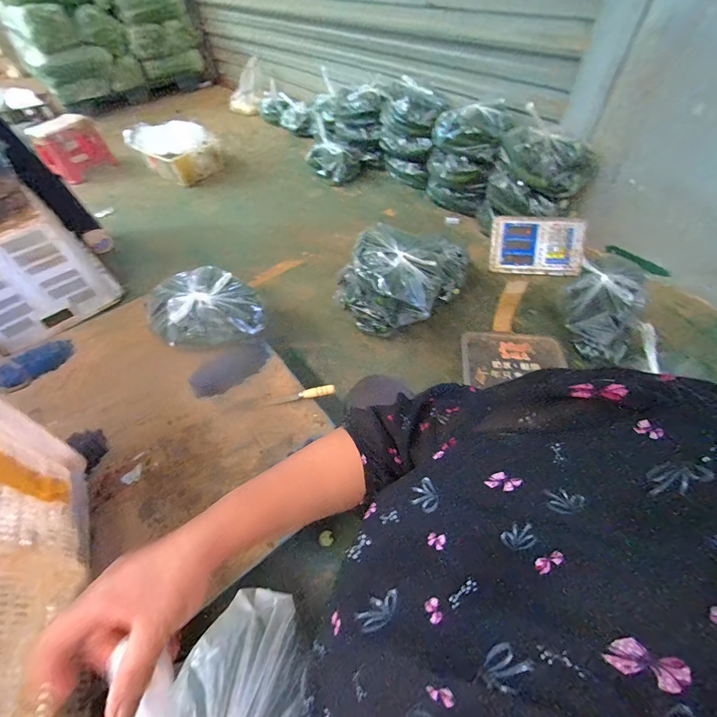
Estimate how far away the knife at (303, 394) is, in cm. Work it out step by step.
Opposite edges: (271, 403), (335, 388)
Physical span across the view ≈ 17.5 cm
Span in pixels = √((335 − 271)² + (403 − 388)²) = 66 px
Focal length ≈ 340 px
Distance = focal length × physical span ÷ span in pixels = 340 × 17.5 ÷ 66 = 90.2 cm
